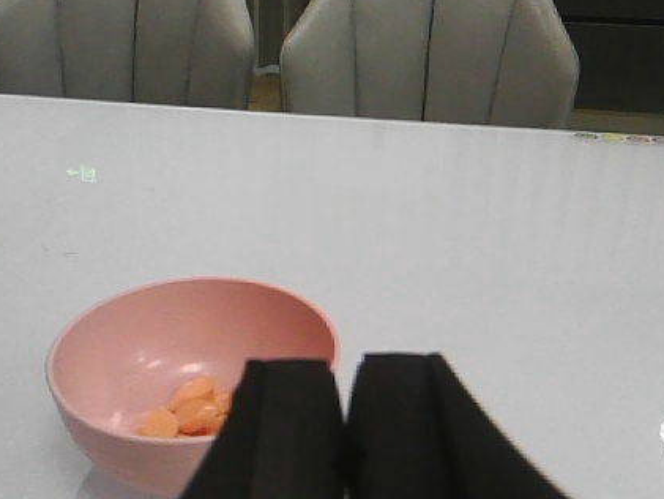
> Can you tell me which is farther away, the spot at pixel x=257, y=397 or the spot at pixel x=81, y=8?
The spot at pixel x=81, y=8
> In this picture, how far from the camera is the spot at pixel x=511, y=71? Report lengths in metres.
~1.27 meters
> Quick check: how far is the spot at pixel x=461, y=160 from the spot at pixel x=541, y=51? Report lengths in metres.
~0.52 meters
> How far away does the spot at pixel x=464, y=29 sit from the point where this was shot? Report lengths in metres.
~1.30 meters
> How far is the spot at pixel x=511, y=71 away from the spot at pixel x=81, y=8? Report lengths in metres.
~0.77 meters
> What's the depth to the spot at pixel x=417, y=109? Report lengths in metres.
~1.36 meters
> Measure how far the spot at pixel x=464, y=29 and the spot at pixel x=417, y=109 are from each other. Report lengths in metres.
~0.16 meters
